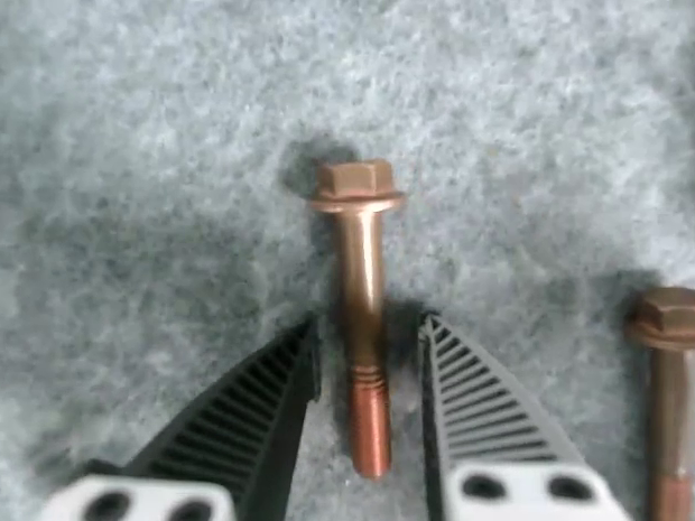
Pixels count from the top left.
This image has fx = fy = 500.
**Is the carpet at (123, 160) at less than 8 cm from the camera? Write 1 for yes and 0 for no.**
0

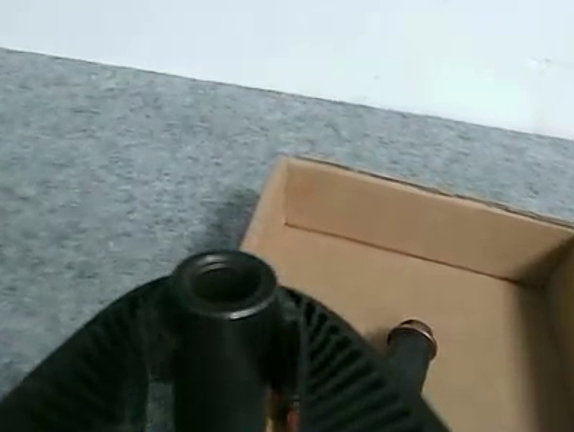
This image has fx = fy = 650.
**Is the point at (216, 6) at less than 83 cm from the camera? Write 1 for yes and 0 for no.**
1

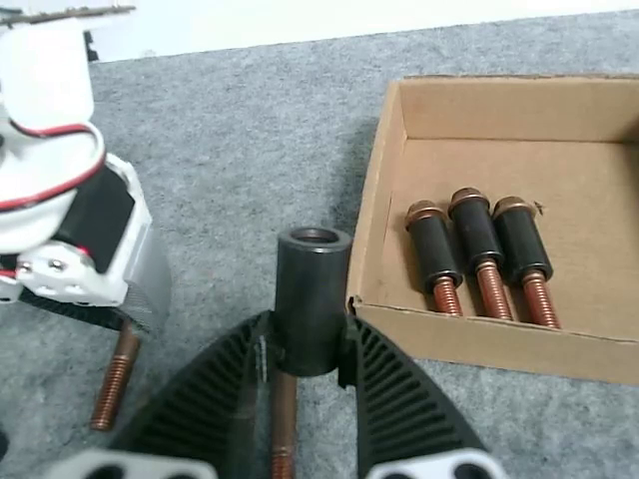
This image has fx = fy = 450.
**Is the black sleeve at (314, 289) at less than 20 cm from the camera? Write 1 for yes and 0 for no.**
1

